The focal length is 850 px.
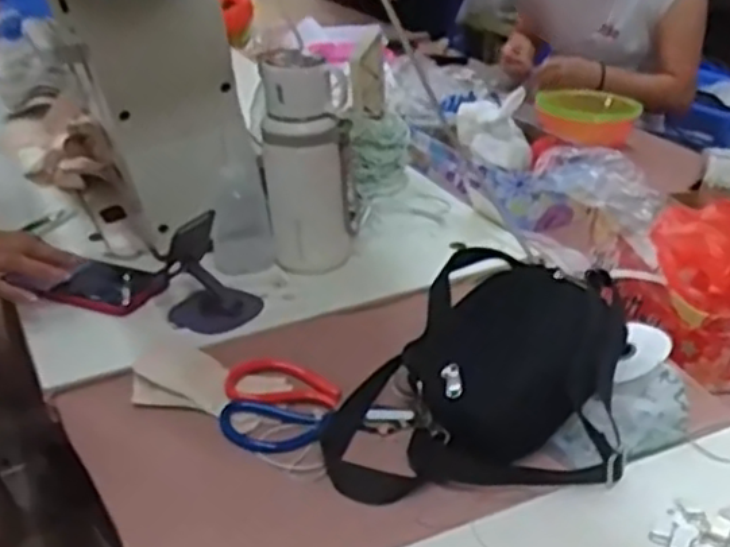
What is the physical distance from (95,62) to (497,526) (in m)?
0.57

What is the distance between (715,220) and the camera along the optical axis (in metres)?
0.87

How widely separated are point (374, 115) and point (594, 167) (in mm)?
291

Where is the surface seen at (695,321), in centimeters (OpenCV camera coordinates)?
(34.3, 4.9, 85.2)

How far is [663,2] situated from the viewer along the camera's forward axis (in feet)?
5.48

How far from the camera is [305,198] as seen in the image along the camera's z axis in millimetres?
921

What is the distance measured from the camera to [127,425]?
0.75 meters

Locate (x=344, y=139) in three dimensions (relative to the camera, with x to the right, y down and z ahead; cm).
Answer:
(-1.9, -13.6, 88.7)

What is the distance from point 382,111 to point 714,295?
466 mm

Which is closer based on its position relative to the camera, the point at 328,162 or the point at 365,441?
the point at 365,441

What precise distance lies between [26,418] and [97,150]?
0.80m

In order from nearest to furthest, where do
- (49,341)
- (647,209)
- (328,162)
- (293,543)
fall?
(293,543), (49,341), (328,162), (647,209)

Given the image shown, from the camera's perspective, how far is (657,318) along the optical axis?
3.021ft

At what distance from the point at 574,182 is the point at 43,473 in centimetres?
120.4

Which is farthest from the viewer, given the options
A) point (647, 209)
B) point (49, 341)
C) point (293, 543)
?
point (647, 209)

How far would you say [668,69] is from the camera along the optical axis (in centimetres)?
171.9

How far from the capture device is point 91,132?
1.14 m

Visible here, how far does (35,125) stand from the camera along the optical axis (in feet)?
4.53

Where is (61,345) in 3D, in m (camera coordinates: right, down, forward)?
(-0.273, 0.067, 0.797)

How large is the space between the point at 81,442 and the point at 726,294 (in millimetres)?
641

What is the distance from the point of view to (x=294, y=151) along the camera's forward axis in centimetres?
89.0

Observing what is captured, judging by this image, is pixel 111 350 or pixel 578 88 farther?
pixel 578 88

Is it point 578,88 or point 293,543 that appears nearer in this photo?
point 293,543
